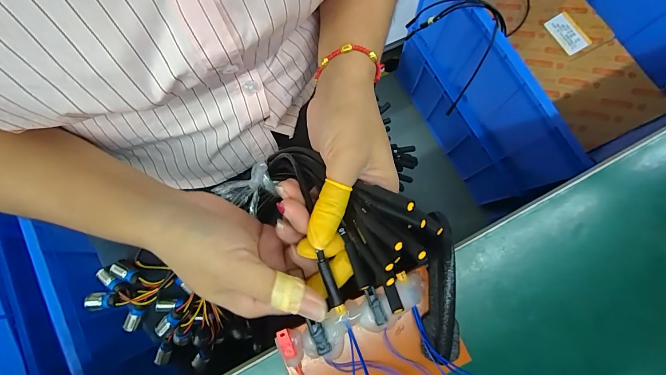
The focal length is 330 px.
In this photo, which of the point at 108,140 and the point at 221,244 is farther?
the point at 108,140

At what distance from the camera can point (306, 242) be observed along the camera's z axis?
234mm

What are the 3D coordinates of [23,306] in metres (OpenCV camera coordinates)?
(-0.503, 0.194, 0.533)

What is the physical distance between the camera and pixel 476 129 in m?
0.799

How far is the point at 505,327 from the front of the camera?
14.17 inches

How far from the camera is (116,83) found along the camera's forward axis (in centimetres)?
20.5

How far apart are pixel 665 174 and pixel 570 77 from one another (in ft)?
1.689

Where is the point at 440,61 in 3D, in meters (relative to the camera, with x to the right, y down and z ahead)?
(0.262, -0.308, 0.802)

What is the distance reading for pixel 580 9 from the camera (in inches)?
28.86

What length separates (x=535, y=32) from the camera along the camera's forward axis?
76.6cm

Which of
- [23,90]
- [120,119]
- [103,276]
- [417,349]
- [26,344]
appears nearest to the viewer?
[23,90]

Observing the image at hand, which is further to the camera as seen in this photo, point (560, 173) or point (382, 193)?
point (560, 173)

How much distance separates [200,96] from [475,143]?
2.327ft

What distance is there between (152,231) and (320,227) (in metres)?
0.112

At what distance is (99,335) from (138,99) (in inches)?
20.97

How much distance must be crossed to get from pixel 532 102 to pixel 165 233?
25.47 inches

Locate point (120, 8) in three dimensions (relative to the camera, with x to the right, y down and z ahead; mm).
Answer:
(-119, -100, 184)

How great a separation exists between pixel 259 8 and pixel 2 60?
141mm

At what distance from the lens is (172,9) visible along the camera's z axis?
197 mm

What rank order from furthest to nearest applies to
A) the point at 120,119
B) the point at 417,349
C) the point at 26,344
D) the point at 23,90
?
the point at 26,344, the point at 120,119, the point at 417,349, the point at 23,90

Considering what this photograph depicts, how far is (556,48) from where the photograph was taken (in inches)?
29.24

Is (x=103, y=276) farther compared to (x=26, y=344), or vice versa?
(x=26, y=344)

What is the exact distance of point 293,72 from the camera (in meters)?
0.325
